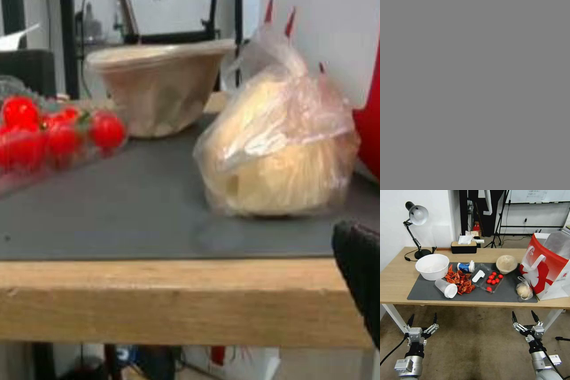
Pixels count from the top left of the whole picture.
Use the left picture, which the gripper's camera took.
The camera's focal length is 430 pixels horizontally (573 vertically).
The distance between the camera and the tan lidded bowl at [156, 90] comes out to 42.0 centimeters.
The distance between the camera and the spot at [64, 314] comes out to 19.6 centimeters.
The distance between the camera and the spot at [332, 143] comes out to 23.5 centimeters.
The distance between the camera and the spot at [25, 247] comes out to 22.7 centimeters.
